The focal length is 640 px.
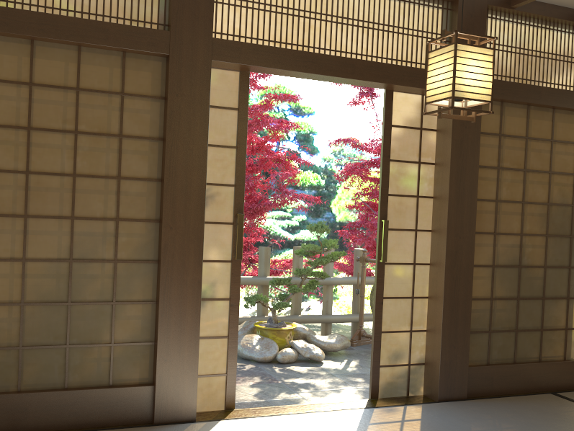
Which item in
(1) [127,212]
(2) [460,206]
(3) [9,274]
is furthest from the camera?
(2) [460,206]

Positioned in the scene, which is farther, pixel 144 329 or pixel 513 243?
pixel 513 243

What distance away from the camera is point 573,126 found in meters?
5.14

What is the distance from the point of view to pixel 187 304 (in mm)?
3896

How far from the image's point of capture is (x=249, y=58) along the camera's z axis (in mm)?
4011

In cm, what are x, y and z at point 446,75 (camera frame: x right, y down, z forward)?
(72, -64, 291)

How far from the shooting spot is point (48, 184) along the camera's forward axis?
3.67 meters

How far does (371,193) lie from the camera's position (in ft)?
29.8

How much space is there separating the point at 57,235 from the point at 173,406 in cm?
124

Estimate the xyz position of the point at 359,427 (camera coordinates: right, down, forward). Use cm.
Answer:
(45, 131, 395)

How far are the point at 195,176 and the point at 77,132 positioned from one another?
726mm

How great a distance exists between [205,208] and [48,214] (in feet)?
3.16

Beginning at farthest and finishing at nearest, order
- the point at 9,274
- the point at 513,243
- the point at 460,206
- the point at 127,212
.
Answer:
the point at 513,243 > the point at 460,206 > the point at 127,212 > the point at 9,274

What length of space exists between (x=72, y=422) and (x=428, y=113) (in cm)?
264

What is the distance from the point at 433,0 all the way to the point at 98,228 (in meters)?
2.83

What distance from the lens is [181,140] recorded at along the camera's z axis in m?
3.86

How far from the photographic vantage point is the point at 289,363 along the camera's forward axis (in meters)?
5.98

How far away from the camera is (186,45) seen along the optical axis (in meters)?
3.86

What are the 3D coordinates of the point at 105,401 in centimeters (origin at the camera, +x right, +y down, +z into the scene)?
(-108, 110, 377)

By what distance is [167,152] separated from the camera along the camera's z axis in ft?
12.6

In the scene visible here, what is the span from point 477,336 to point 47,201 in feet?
10.5

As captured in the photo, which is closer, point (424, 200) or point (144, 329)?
point (144, 329)
